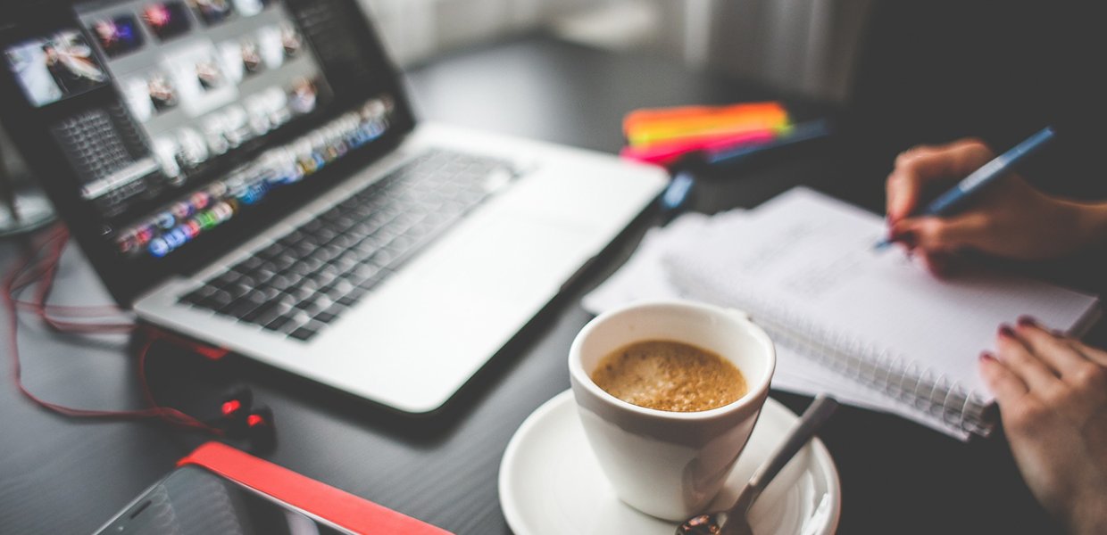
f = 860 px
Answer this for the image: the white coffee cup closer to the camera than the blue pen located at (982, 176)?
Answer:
Yes
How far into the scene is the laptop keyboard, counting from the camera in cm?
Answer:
53.5 centimetres
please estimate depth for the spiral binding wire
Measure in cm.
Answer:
43.5 centimetres
